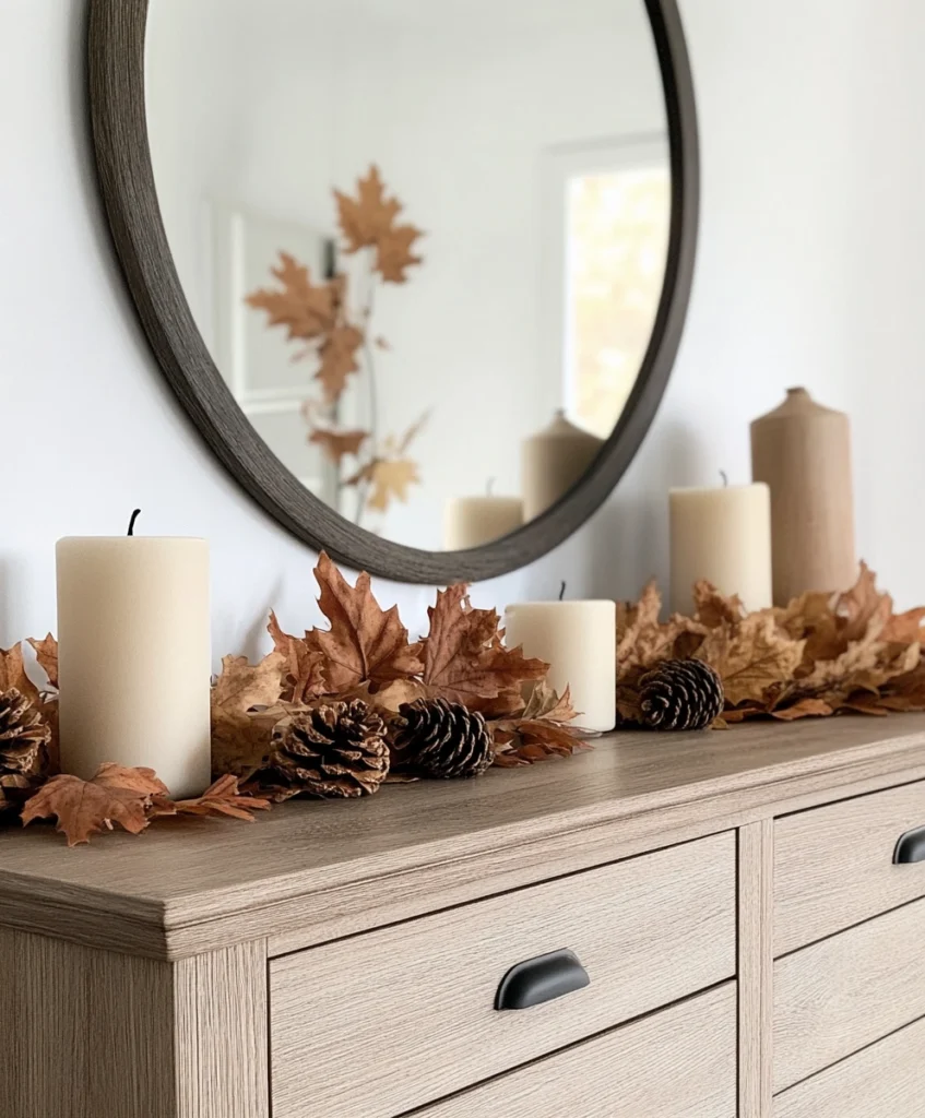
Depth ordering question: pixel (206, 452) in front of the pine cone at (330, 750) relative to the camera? no
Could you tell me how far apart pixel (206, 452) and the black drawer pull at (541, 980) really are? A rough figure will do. 43 centimeters
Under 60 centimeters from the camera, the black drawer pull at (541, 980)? no
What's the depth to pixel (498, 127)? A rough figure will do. 155 centimeters
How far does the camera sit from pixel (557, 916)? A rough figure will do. 113 centimeters
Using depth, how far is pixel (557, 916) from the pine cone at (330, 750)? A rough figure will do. 16 centimeters
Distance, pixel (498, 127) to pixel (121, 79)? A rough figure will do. 38 centimeters
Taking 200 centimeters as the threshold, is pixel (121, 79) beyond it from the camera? no
